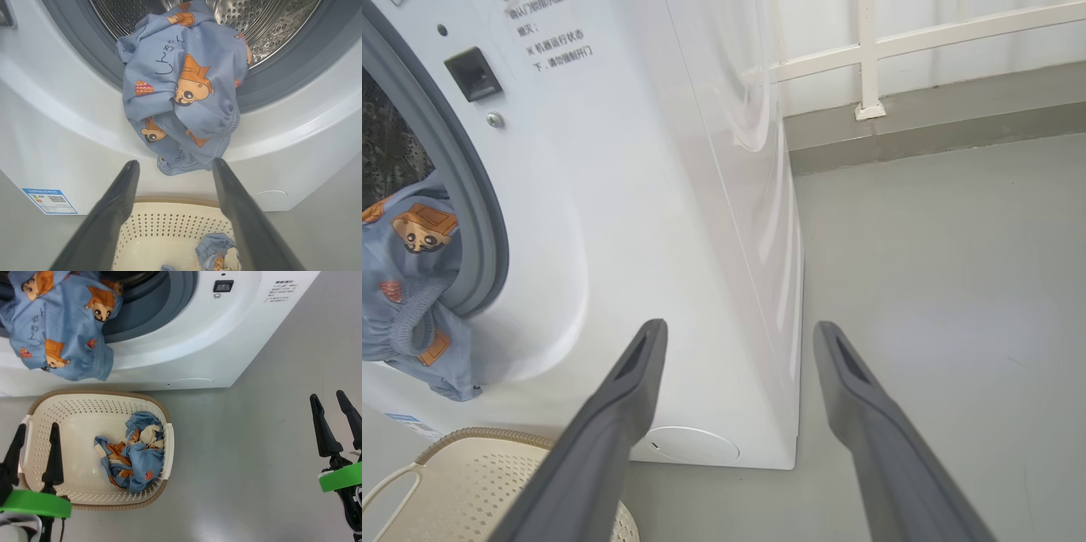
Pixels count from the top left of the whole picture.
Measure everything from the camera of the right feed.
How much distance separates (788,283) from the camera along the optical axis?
47.5 cm

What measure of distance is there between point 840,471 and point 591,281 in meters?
0.356

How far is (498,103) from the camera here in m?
0.192

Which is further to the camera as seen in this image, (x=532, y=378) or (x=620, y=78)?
(x=532, y=378)

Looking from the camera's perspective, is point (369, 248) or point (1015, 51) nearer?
point (369, 248)

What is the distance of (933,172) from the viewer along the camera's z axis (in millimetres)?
819

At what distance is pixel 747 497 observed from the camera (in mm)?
427

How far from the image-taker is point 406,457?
2.045 feet

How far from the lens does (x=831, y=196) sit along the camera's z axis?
0.859 m

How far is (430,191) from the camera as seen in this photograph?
0.334 m

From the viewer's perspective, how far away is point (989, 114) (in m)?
0.806

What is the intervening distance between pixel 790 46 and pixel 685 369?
0.918 meters

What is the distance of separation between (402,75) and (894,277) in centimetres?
63.4

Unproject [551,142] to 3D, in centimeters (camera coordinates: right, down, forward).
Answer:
(-8.6, -6.5, 18.6)

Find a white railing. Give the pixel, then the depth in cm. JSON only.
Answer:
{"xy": [864, 59], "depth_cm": 87.7}

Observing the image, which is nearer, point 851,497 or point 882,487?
point 882,487

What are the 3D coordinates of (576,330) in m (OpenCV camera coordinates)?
(-0.115, 0.047, 0.292)

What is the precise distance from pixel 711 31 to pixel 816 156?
0.750m
